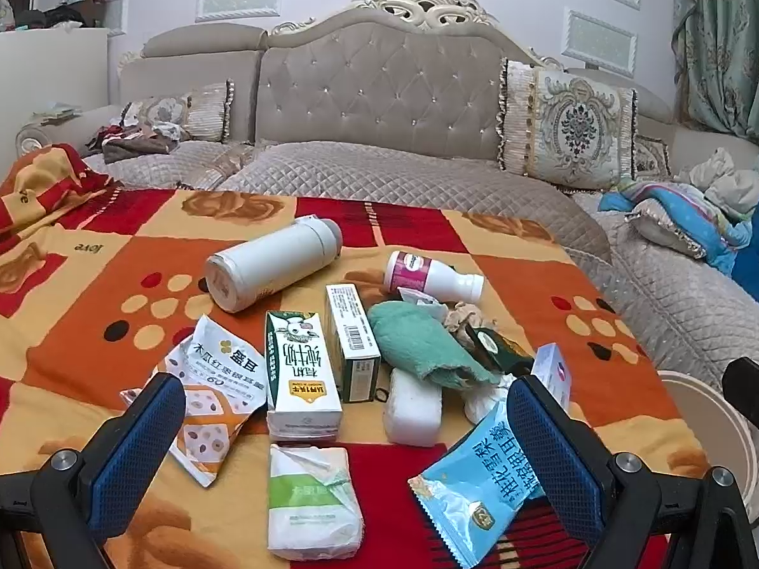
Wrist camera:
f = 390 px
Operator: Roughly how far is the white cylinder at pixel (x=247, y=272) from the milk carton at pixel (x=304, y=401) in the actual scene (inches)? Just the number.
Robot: 6.5
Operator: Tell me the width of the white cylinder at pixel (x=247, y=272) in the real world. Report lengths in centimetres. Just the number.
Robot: 6.0
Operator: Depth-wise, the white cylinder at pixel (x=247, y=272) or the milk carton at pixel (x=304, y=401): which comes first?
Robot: milk carton
